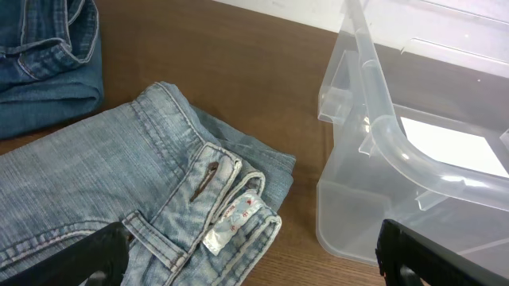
To place the light denim near 117,169 at the container near 414,95, which direction across the image would it travel, left or right?
A: left
B: right
B
in the image, relative to the jeans near 52,92, is the container near 414,95 left or right?
A: right
B: left
A
In this wrist-camera image, is the light denim near 117,169 farther from the camera than the container near 414,95 or closer to it?
A: farther
B: closer
B
Does a forward translation of 3 inches carry the gripper's fingertips past the point level with the jeans near 52,92?
A: No
B: Yes
A
Image-space vertical direction of the light denim near 117,169 relative to the container near 414,95: up or down?
A: down
B: up
A
